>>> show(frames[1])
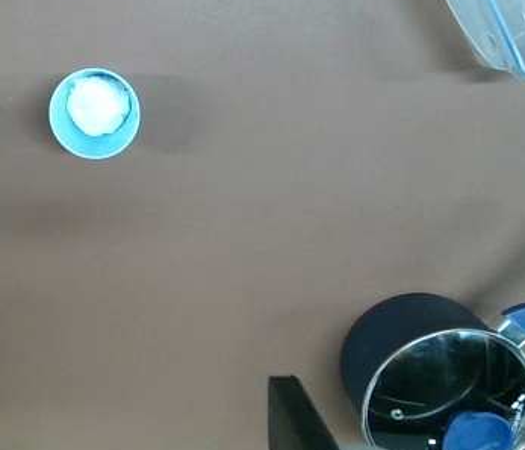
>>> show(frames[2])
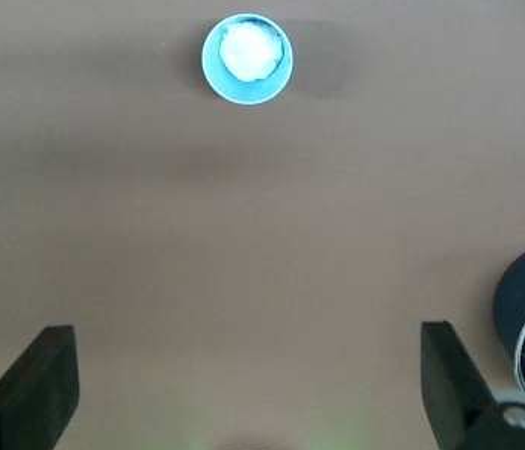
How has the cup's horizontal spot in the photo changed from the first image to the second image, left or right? right
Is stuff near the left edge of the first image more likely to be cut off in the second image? no
